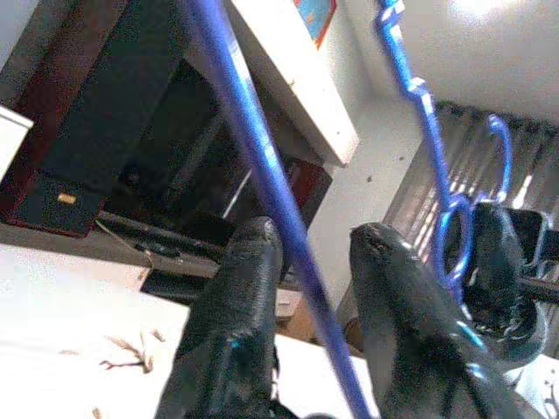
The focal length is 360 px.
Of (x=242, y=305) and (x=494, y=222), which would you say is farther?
(x=494, y=222)

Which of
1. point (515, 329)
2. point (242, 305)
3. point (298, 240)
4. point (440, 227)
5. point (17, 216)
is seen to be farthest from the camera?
point (17, 216)

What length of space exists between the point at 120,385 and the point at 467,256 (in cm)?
33.7

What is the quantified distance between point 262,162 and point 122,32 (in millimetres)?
1060

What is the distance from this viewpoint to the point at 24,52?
1007mm

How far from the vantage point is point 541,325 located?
23.0 centimetres

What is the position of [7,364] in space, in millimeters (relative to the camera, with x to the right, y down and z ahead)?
(-237, 130, 305)

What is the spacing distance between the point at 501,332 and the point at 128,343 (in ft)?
1.318

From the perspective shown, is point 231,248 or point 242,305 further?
point 231,248

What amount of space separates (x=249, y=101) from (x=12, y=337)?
0.393 m

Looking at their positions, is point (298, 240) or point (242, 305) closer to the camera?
point (242, 305)

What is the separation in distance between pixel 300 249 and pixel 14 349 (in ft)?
1.197

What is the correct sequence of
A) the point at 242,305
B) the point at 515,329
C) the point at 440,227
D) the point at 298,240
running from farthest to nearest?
the point at 515,329, the point at 440,227, the point at 298,240, the point at 242,305

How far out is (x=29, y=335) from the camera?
0.358 metres

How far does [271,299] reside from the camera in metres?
0.073

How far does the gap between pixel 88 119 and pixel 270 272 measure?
40.97 inches

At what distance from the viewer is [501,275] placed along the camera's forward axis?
20.6 centimetres

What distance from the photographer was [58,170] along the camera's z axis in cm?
93.1

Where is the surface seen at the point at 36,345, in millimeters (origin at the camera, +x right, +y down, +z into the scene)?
(-246, 132, 351)

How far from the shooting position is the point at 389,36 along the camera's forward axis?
0.107 meters

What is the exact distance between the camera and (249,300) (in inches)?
2.60

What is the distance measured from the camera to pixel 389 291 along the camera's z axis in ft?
0.226

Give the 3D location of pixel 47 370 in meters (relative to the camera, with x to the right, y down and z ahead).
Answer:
(-0.214, 0.143, 0.320)
